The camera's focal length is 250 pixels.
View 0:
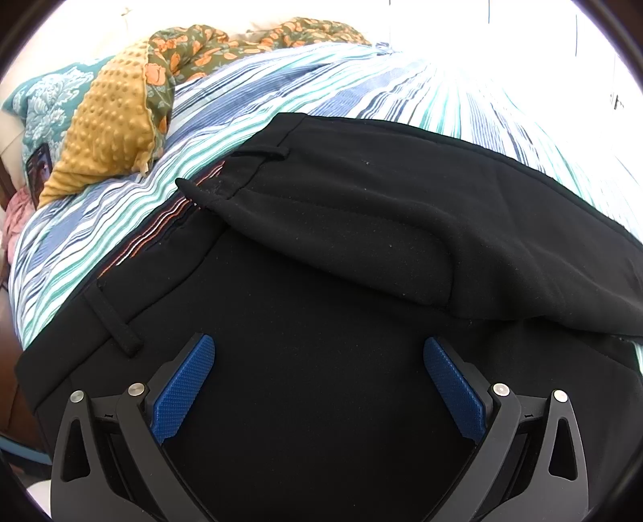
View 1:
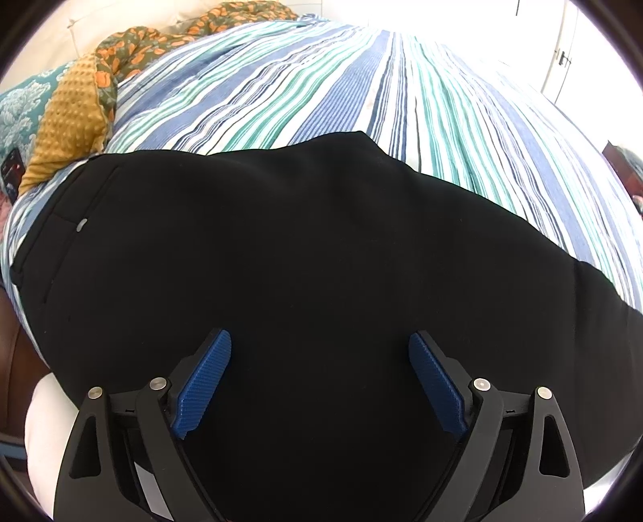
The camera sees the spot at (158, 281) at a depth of 12 centimetres.
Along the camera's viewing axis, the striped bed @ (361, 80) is 30 centimetres out.
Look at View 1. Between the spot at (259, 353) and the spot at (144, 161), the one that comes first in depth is the spot at (259, 353).
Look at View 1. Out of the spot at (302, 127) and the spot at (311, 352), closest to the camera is the spot at (311, 352).
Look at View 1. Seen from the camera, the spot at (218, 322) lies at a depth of 11 centimetres.
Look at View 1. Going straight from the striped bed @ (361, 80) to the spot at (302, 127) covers 19 centimetres.
